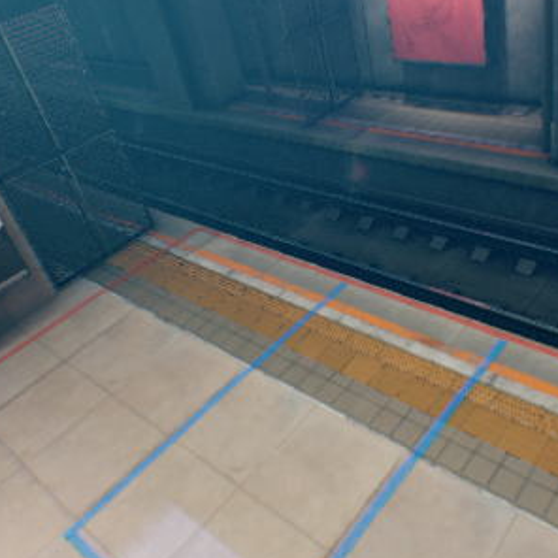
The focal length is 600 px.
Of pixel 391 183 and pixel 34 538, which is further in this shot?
pixel 391 183

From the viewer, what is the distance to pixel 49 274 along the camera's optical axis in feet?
43.9

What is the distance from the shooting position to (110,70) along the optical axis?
26.4 meters

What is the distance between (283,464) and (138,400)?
279 cm

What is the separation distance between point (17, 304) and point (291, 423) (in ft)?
21.1

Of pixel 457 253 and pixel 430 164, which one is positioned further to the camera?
pixel 430 164

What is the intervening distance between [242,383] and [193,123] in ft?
42.2

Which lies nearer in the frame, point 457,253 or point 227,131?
point 457,253

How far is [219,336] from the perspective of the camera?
10.3m

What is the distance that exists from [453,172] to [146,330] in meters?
7.58

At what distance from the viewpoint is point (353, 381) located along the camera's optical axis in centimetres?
875

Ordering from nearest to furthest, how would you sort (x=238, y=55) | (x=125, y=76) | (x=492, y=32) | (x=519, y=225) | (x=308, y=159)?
1. (x=519, y=225)
2. (x=492, y=32)
3. (x=308, y=159)
4. (x=238, y=55)
5. (x=125, y=76)

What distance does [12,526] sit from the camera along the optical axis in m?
8.32

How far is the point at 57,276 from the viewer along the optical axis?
43.4ft

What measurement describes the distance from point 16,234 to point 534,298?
31.7ft

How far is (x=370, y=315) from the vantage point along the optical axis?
9800 millimetres

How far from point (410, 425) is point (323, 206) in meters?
8.45

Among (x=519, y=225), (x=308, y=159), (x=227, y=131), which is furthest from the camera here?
(x=227, y=131)

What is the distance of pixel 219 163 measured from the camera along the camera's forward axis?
19.5m

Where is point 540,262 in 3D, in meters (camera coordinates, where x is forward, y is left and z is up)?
(11.57, -5.25, 0.33)

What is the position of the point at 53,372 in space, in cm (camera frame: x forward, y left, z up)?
(1067, 371, -154)

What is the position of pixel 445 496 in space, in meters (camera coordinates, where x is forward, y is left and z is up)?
(6.95, -1.96, -2.51)

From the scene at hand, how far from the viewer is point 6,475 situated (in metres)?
9.05
